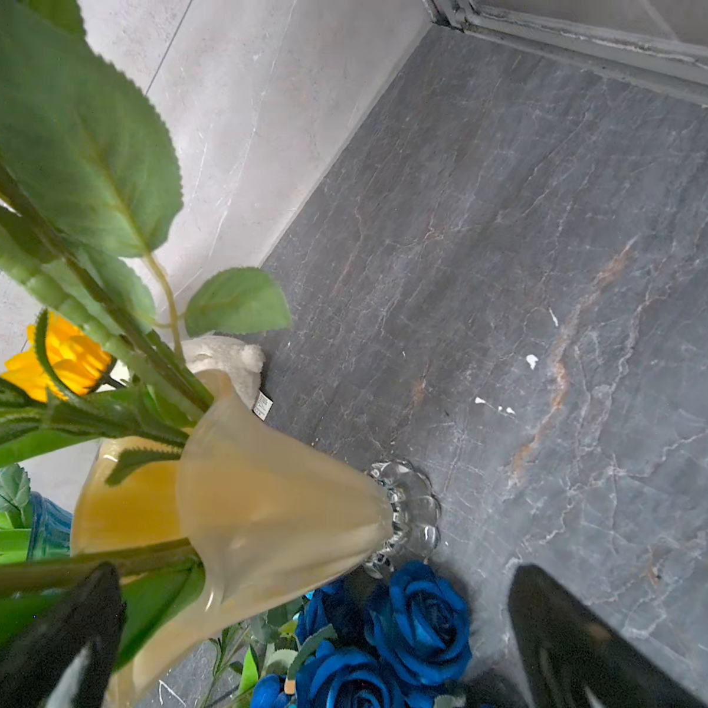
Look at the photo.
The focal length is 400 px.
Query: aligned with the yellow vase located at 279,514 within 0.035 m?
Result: No
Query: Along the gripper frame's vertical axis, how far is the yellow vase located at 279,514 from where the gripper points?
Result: Down: 0.060 m
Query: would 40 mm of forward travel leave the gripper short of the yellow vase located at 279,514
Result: Yes
